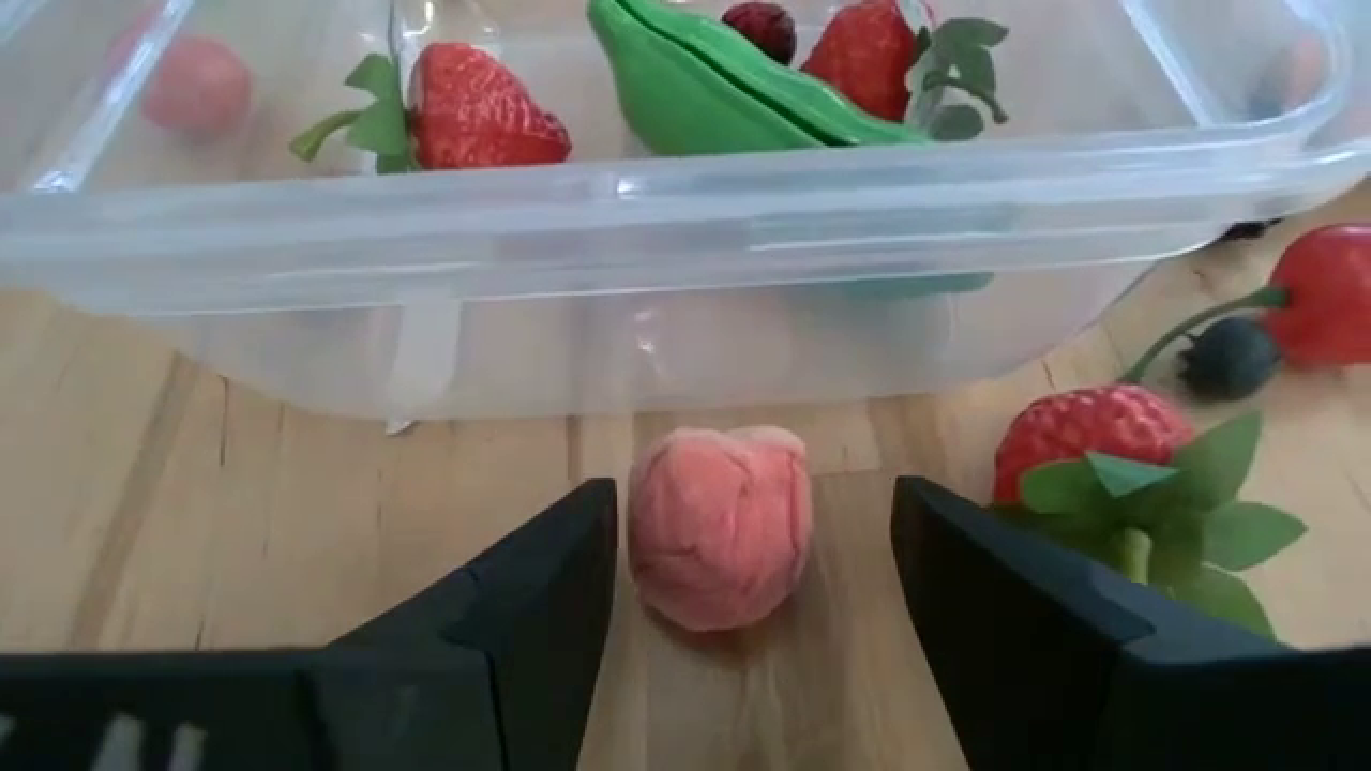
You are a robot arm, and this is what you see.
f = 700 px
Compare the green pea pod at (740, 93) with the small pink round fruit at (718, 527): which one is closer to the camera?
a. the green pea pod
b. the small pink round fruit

b

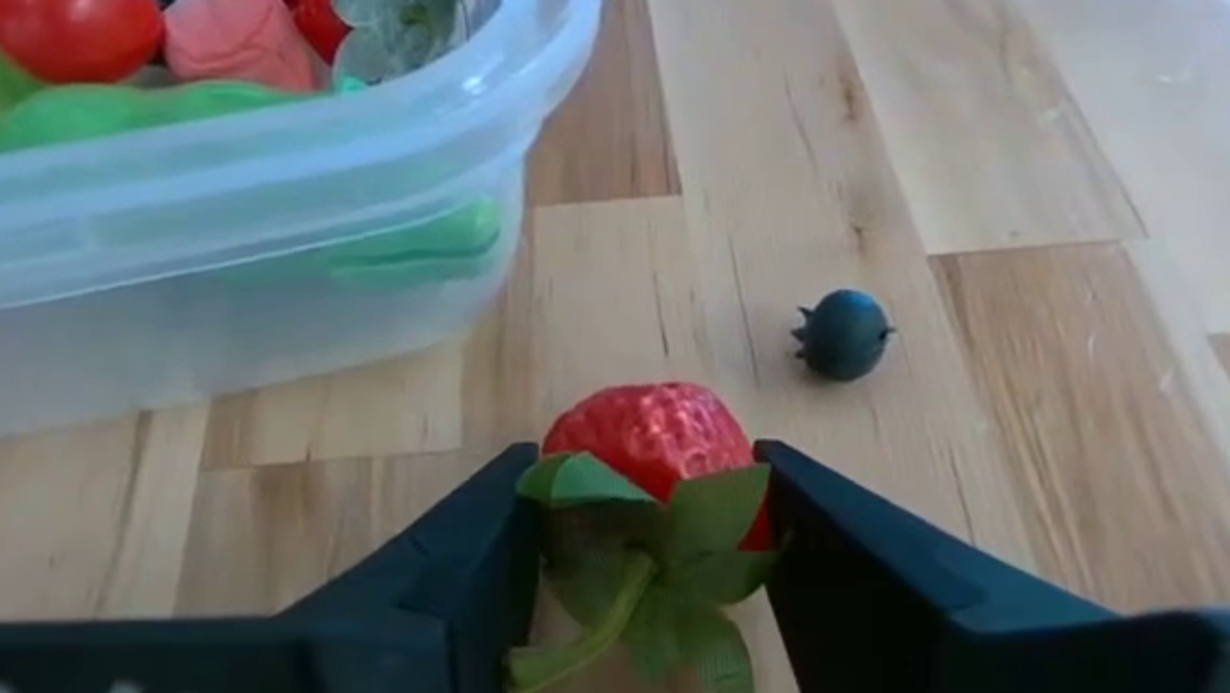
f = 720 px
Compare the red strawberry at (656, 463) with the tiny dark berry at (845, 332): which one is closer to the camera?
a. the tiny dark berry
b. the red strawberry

b

